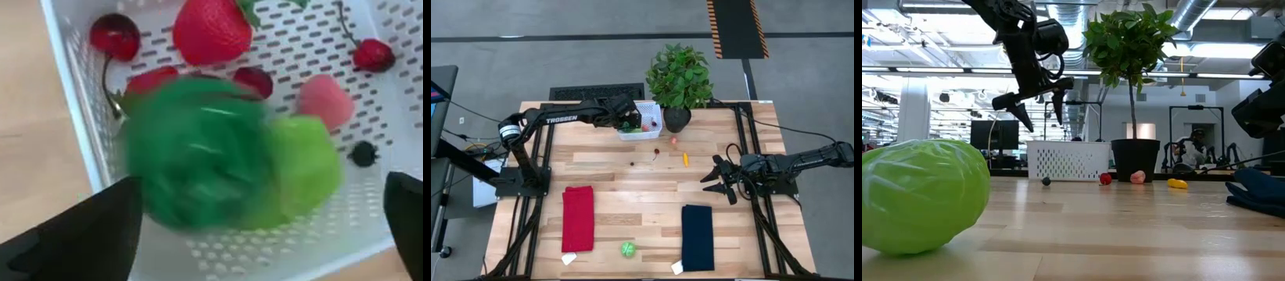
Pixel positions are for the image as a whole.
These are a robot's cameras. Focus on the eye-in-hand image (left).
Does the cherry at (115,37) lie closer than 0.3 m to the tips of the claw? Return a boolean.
True
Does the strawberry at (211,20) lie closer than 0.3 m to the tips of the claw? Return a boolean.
True
